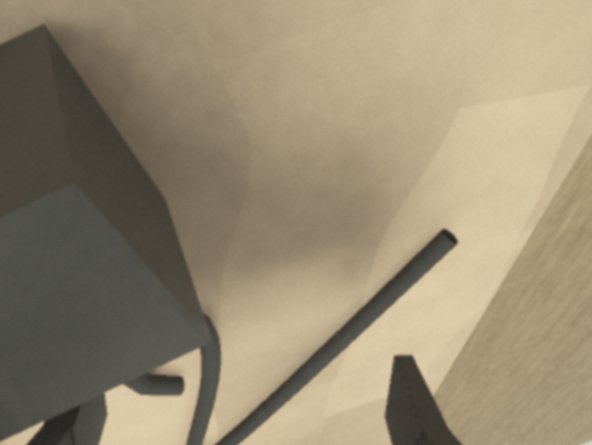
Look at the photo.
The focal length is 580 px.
Q1. How much distance separates the camera from the spot at [568, 292]?
A1. 2.174 m.

Q2. What's the distance from my viewpoint to the spot at [380, 245]?
A2. 0.173 m.

Q3. Where along the depth axis is the spot at [551, 352], counting from the camera?
A3. 2.675 m.

